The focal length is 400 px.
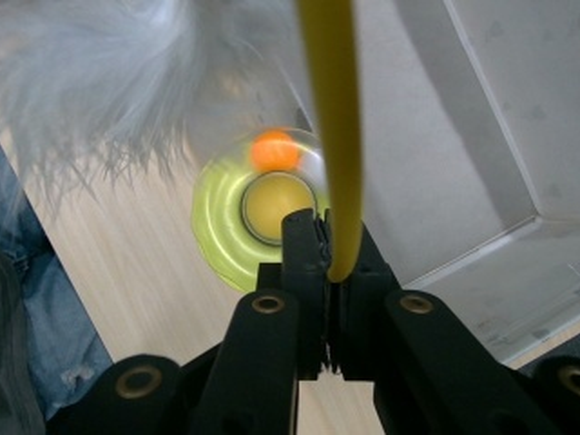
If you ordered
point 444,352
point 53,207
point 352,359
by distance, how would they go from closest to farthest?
point 444,352 → point 352,359 → point 53,207

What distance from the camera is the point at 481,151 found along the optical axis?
47.8 cm

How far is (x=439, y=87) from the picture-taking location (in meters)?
0.47

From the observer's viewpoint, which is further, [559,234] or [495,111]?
[495,111]

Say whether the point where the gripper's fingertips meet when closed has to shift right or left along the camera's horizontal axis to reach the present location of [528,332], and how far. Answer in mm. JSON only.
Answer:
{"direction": "right", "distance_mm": 171}

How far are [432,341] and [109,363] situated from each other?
0.49 m

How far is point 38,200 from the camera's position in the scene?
0.43 m

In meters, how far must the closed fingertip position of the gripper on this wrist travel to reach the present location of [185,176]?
0.36

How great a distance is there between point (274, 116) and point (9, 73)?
0.933 feet

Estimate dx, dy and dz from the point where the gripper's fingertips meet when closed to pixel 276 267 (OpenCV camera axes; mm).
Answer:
(-11, 6, -11)

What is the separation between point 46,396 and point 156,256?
0.22m

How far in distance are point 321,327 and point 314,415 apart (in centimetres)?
43.1

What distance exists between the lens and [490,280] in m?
0.41

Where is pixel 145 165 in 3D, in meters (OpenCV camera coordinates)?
(-0.162, -0.058, 0.441)

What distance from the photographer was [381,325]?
0.08m

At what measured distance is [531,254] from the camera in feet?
1.37

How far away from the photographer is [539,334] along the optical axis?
0.29 m

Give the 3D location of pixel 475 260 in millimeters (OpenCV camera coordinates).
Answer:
(222, 51, 473)

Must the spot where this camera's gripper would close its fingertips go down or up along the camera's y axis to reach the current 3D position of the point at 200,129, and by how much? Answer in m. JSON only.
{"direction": "up", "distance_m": 0.106}

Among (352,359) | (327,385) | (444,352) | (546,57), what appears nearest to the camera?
(444,352)

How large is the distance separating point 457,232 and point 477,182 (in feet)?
0.22

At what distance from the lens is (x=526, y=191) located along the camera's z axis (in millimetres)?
484

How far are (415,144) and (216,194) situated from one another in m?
0.35

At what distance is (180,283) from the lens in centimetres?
44.5

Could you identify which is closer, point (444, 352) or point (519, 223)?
point (444, 352)

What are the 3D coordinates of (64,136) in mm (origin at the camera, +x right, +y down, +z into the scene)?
(-249, -89, 429)

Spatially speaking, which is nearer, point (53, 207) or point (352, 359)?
point (352, 359)
